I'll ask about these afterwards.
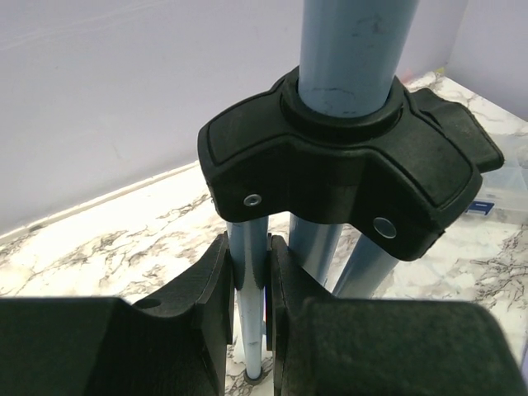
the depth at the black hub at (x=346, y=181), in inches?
about 3.4 inches

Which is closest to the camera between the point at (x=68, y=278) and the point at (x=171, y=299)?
the point at (x=171, y=299)

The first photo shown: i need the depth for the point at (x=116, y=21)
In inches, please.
about 14.5 inches

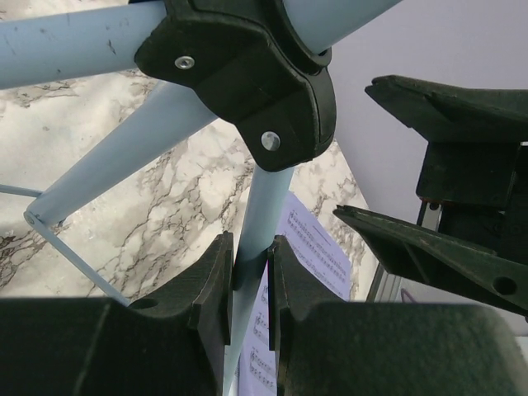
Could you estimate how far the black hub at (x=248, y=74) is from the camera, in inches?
about 3.3 inches

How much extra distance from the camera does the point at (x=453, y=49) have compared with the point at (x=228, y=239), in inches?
about 16.8 inches

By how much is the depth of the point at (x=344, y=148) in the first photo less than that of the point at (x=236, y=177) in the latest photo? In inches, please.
13.5 inches

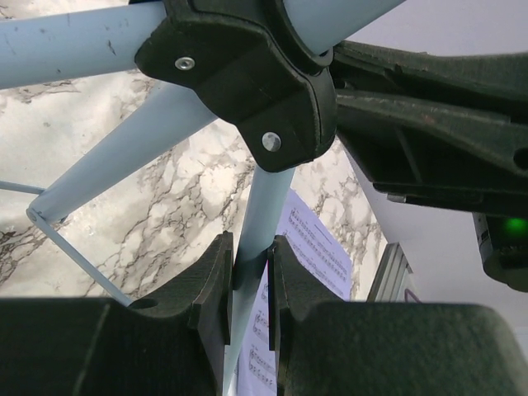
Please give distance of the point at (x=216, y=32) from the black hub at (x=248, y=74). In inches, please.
about 0.5 inches

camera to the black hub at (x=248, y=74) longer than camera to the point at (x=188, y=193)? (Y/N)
N

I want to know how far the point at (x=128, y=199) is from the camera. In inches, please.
about 11.7 inches

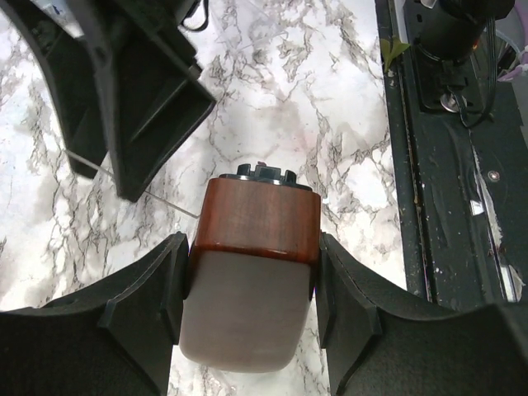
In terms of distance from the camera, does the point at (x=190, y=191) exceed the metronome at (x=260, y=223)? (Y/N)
Y

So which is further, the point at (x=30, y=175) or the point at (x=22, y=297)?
the point at (x=30, y=175)

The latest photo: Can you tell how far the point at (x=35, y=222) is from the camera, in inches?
about 12.2 inches

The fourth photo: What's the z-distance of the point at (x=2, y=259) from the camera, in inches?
about 11.6 inches

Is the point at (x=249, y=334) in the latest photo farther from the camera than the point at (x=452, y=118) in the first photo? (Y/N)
Y

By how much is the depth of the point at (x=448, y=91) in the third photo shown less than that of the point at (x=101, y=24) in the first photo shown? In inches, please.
10.0 inches

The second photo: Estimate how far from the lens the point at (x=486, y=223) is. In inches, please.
about 7.4 inches

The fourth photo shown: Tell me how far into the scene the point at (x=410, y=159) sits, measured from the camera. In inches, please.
about 13.9 inches

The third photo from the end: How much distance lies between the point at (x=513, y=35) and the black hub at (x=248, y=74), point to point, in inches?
about 25.2 inches

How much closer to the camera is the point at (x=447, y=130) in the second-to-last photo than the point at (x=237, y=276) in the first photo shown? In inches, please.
0.9 inches

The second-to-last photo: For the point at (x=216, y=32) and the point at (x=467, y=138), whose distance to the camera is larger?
the point at (x=467, y=138)

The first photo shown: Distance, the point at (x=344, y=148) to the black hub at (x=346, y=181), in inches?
about 0.4 inches

